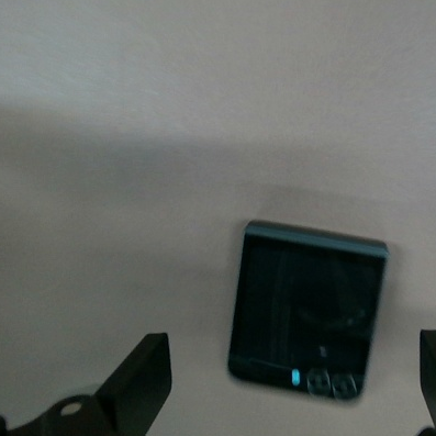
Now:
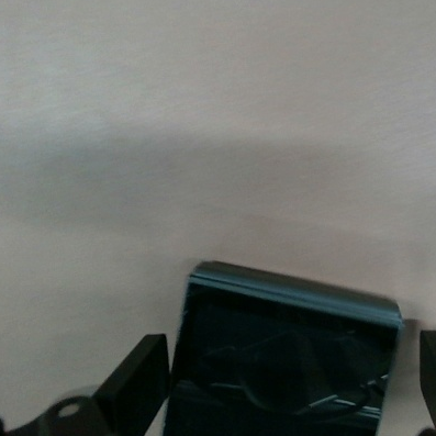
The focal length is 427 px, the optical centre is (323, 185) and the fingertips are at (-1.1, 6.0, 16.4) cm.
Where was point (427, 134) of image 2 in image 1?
[408, 127]
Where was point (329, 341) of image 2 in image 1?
[338, 269]
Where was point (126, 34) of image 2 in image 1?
[198, 65]
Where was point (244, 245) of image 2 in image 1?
[281, 208]
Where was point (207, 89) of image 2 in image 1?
[253, 101]
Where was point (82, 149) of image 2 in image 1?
[170, 146]
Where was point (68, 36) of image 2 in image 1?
[159, 67]
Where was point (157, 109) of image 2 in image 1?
[220, 116]
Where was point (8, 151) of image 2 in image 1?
[120, 148]
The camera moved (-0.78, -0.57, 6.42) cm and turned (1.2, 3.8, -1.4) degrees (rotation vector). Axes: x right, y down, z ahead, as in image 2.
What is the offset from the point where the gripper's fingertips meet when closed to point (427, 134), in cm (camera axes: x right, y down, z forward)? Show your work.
In image 1: (408, 127)
Lens distortion: small
With the camera's turn undone = (408, 127) rotated by (-1.2, -3.8, 1.4) degrees = (380, 138)
Parallax in x = 380 − 427 = -47 px
Pixels from centre = 380 − 323 = 57 px
Depth = (focal length × move right − pixels from centre × move ahead) ÷ parallax = (427 × (-0.78) − 57 × 6.42) ÷ (-47) = (-333.06 − 365.94) ÷ (-47) = -699 ÷ (-47) = 14.9 cm
Right of the camera = (x − centre x) × depth ÷ focal length = (427 − 323) × 14.9 ÷ 427 = 3.6 cm
Down from the camera = (y − centre y) × depth ÷ focal length = (134 − 185) × 14.9 ÷ 427 = -1.8 cm
Offset = (right, down, depth) − fingertips = (3.6, -1.8, 14.9) − (-1.1, 6.0, 16.4) = (4.7, -7.8, -1.5) cm
Is that point where the fingertips would close? no
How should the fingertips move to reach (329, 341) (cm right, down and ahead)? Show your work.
In image 1: (338, 269)
Lens distortion: small
With the camera's turn undone = (338, 269) rotated by (-1.2, -3.8, 1.4) degrees = (307, 278)
Parallax in y = 278 − 341 = -63 px
Pixels from centre = 278 − 185 = 93 px
Depth = (focal length × move down − pixels from centre × move ahead) ÷ parallax = (427 × (-0.57) − 93 × 6.42) ÷ (-63) = (-243.39 − 597.06) ÷ (-63) = -840.45 ÷ (-63) = 13.3 cm
Right of the camera = (x − centre x) × depth ÷ focal length = (329 − 323) × 13.3 ÷ 427 = 0.2 cm
Down from the camera = (y − centre y) × depth ÷ focal length = (341 − 185) × 13.3 ÷ 427 = 4.9 cm
Offset = (right, down, depth) − fingertips = (0.2, 4.9, 13.3) − (-1.1, 6.0, 16.4) = (1.3, -1.1, -3.1) cm
Is that point where the fingertips would close? maybe
